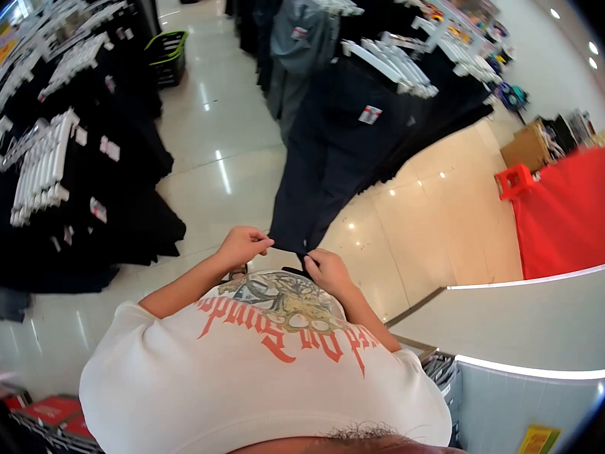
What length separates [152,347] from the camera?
16.6 cm

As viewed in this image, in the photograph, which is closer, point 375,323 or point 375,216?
point 375,323

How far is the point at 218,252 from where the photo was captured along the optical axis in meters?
0.461

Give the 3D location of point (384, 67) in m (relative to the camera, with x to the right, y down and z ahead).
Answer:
(0.261, -0.482, 0.553)

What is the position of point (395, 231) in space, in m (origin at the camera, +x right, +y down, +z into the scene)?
(0.755, 0.038, 1.764)

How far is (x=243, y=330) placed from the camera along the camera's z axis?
22.1 cm

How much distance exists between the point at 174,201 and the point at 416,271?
1939 mm

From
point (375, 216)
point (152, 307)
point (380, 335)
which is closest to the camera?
point (152, 307)

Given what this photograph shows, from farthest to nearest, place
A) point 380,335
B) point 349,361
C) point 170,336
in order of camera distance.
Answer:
point 380,335, point 349,361, point 170,336

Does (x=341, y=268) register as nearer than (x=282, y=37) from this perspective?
Yes

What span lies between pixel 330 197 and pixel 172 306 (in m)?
0.614

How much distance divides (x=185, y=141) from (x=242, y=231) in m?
1.477

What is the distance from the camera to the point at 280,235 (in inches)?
25.07

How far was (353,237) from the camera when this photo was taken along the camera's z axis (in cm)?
166.4

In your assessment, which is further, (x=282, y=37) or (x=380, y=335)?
(x=282, y=37)

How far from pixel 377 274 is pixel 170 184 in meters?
1.652

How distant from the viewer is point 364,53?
1.865 feet

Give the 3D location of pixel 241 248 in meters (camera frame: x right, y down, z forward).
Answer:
(-0.125, 0.045, 0.464)

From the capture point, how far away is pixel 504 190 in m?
2.368

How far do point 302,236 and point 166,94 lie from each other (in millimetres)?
2097

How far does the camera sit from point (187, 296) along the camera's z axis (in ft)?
1.293

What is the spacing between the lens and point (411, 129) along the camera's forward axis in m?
0.749

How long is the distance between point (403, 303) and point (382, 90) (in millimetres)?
1545
